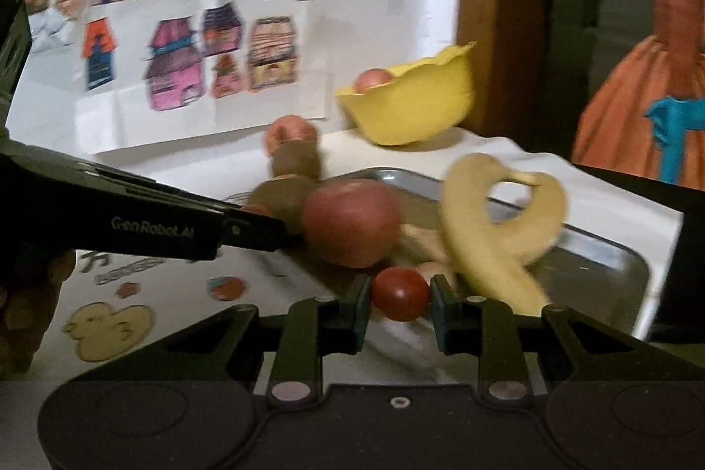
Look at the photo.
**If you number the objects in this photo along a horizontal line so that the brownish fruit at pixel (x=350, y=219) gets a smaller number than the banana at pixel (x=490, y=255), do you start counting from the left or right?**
Left.

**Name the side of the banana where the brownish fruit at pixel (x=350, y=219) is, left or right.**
Left.

